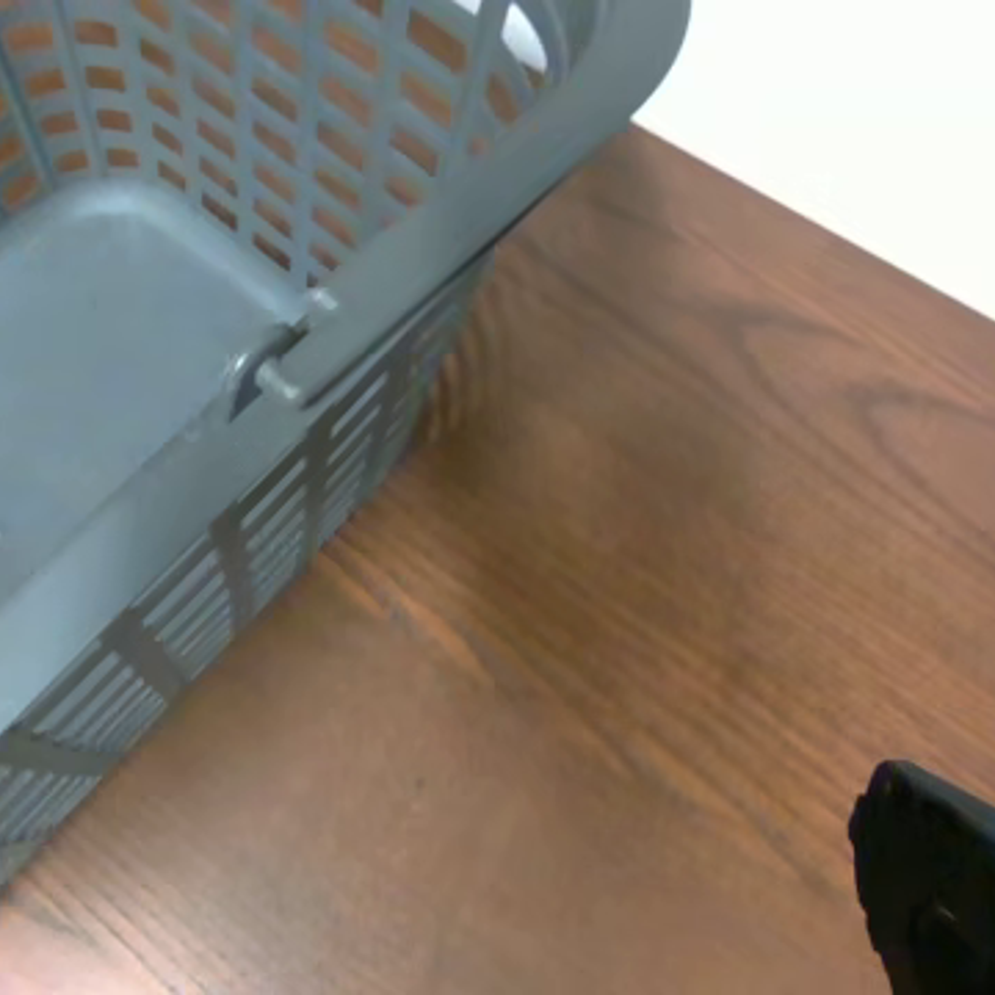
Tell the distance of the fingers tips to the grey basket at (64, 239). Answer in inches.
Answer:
17.4 inches.
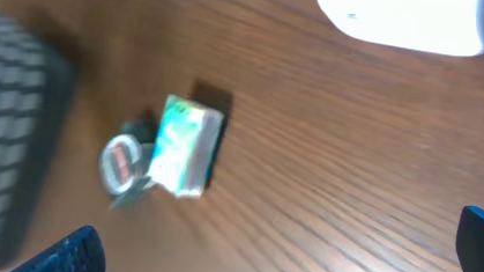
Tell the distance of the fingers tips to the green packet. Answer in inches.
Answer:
8.7 inches.
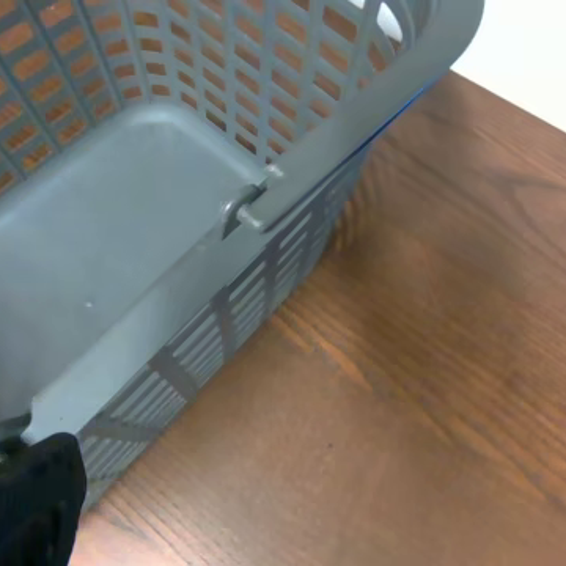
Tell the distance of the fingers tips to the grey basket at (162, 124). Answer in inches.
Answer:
17.5 inches.
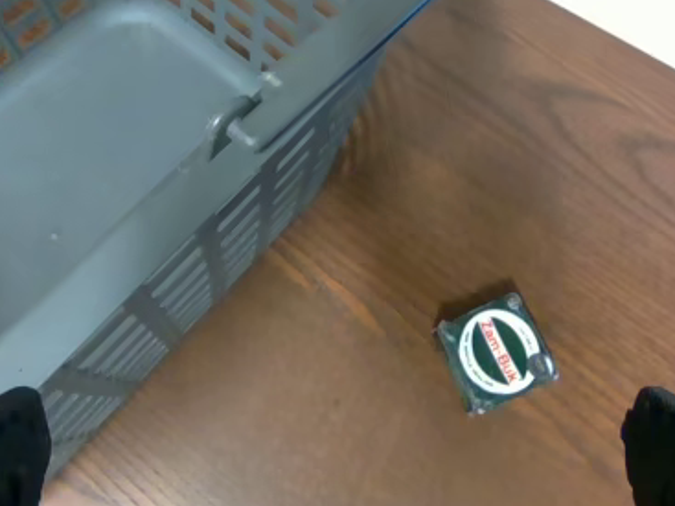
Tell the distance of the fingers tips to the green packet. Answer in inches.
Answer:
13.0 inches.
